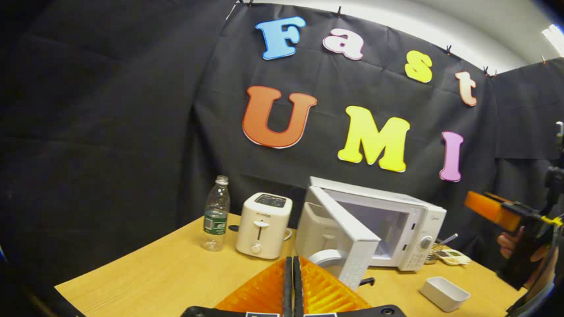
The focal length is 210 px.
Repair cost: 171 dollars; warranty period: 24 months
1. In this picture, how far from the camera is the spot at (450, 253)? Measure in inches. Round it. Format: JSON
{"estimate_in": 23}
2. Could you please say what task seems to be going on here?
Opening or closing the microwave
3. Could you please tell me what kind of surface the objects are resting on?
A light wooden table
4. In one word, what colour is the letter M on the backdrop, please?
Yellow
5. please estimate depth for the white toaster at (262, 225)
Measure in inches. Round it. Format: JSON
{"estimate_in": 18}
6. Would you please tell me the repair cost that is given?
171 dollars
